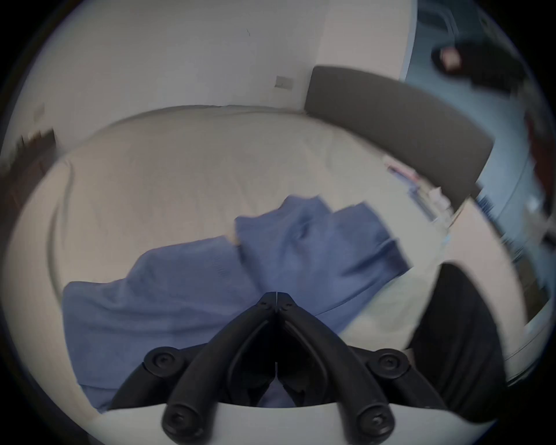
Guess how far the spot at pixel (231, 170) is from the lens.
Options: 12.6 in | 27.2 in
12.6 in
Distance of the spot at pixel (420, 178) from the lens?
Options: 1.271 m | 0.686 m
0.686 m
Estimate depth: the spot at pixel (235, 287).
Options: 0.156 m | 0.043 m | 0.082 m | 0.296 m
0.156 m
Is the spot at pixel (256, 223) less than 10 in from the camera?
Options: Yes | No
Yes
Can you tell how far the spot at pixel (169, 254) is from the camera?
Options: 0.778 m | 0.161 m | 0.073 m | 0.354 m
0.161 m
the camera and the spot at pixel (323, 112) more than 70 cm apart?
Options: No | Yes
Yes
